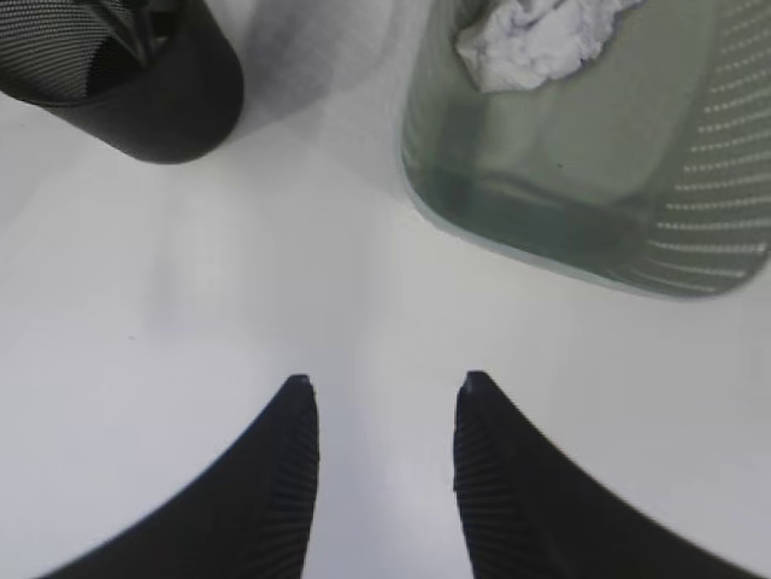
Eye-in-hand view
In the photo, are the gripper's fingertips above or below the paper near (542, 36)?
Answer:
below
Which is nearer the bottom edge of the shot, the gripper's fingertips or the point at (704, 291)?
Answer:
the gripper's fingertips
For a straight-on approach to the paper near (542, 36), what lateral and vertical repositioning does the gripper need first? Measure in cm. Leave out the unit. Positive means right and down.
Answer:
(7.9, -5.6)
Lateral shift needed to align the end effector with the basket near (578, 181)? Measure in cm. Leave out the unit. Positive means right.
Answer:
10.6
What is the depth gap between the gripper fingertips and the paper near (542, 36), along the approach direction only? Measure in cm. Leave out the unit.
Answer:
19.7
